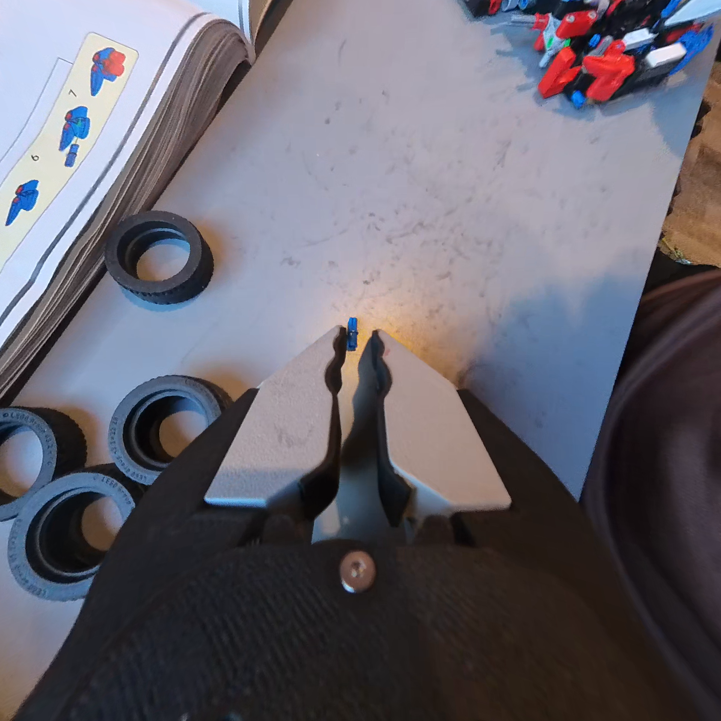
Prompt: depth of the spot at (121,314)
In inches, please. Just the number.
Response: 5.7

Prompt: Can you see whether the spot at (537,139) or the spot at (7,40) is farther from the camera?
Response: spot at (537,139)

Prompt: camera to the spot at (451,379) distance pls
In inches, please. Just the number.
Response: 6.2

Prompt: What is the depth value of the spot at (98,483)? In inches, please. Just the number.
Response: 4.4

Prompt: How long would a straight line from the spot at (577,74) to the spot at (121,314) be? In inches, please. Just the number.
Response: 11.8

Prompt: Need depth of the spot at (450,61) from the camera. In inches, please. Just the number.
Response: 7.8

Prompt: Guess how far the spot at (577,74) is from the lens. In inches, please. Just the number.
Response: 7.5

